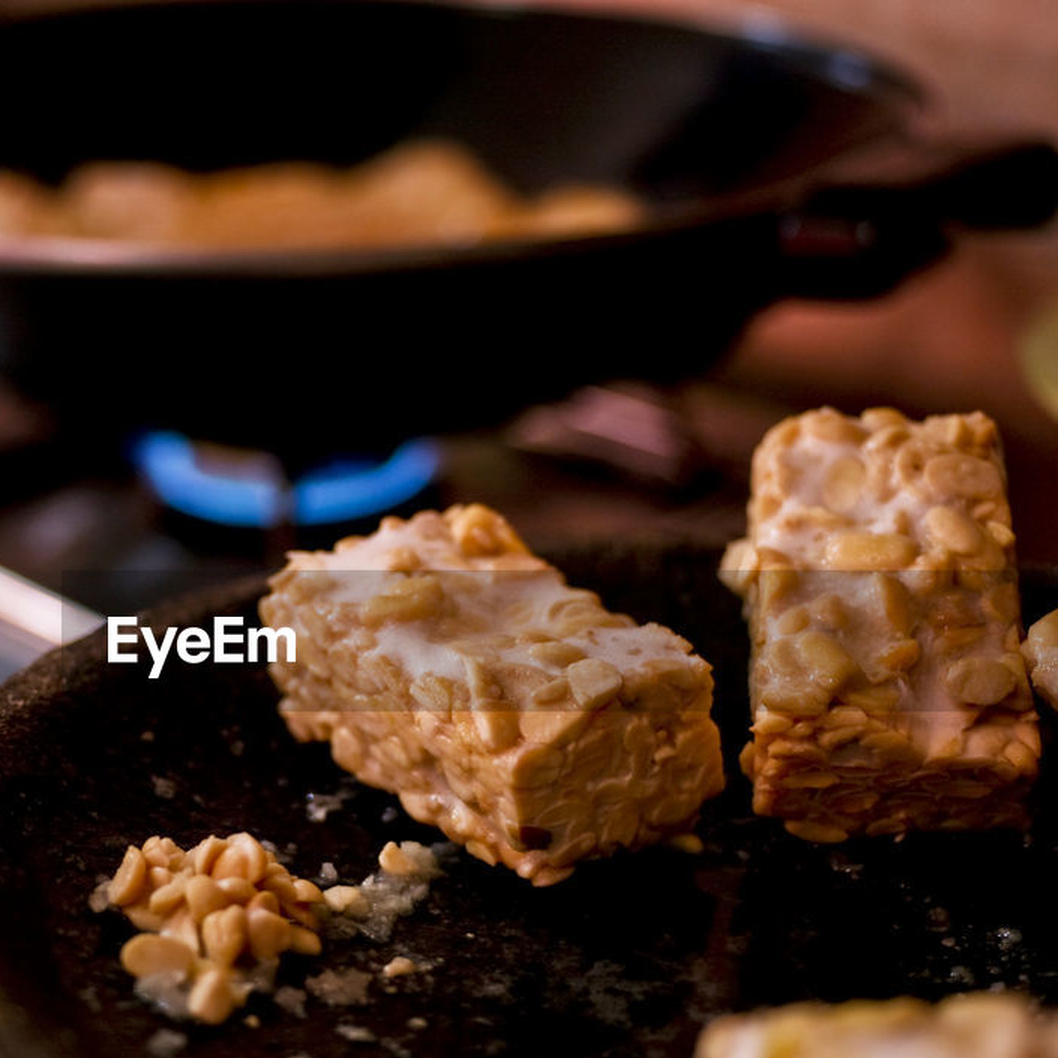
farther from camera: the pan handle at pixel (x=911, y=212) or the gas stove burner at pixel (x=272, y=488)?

The gas stove burner is farther.

